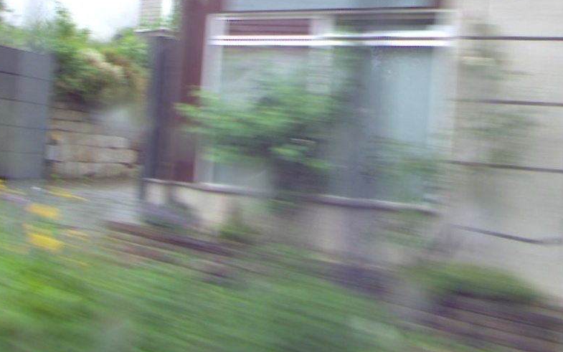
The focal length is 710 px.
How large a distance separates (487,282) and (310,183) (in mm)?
2058

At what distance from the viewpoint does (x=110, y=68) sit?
1449 cm

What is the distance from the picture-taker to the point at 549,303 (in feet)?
19.1

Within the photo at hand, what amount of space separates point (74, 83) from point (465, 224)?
30.8 feet

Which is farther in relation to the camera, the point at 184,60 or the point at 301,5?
the point at 184,60

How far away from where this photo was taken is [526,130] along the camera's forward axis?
237 inches

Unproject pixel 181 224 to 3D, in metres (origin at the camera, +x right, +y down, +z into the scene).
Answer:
(-0.99, 0.46, 6.98)

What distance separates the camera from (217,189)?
752cm

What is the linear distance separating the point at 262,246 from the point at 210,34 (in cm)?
227

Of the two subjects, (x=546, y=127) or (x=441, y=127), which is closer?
(x=546, y=127)

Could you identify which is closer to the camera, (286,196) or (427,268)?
(427,268)

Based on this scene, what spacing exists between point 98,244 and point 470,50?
4375 millimetres

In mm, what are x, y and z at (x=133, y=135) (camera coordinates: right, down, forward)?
(-3168, -843, 15159)

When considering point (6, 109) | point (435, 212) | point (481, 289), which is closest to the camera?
point (481, 289)

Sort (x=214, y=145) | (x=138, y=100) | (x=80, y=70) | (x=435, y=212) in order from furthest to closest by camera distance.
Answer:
(x=138, y=100), (x=80, y=70), (x=214, y=145), (x=435, y=212)

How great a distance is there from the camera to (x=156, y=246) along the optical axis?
21.9 feet

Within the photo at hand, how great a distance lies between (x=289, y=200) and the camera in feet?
22.0

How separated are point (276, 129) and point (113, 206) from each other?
409 cm

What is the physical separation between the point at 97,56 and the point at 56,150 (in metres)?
2.10

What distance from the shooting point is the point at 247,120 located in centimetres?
660

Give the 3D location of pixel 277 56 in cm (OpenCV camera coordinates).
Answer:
(-4, -119, 721)

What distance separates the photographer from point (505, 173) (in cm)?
620

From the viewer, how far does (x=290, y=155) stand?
635cm
